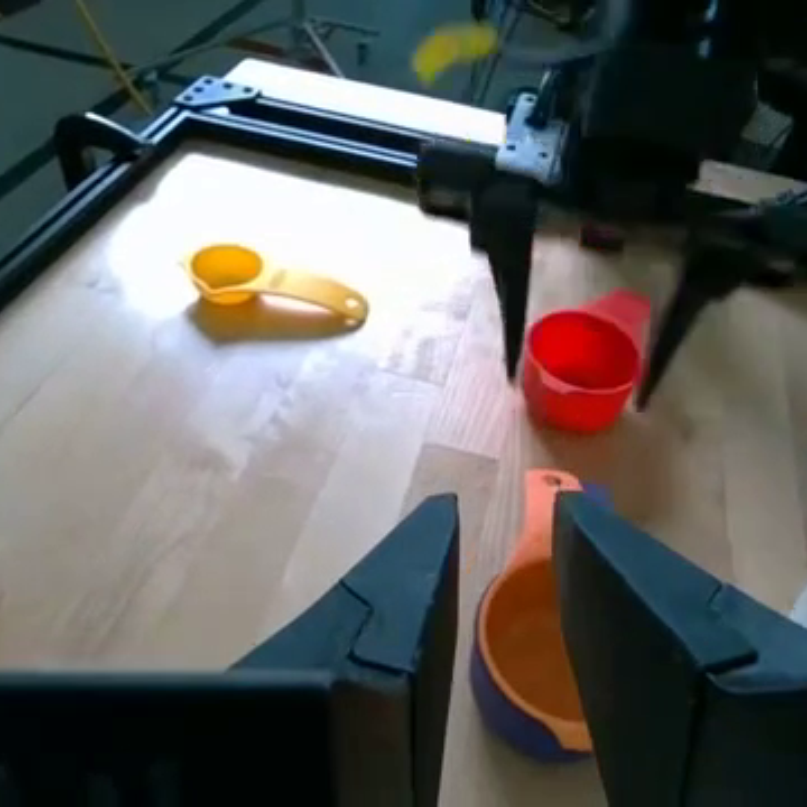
> How far ahead of your fingertips is the red cup, counting only the way the gripper faces?
36.8 centimeters
> Tell me whether the red cup is left or right of the end effector.
right
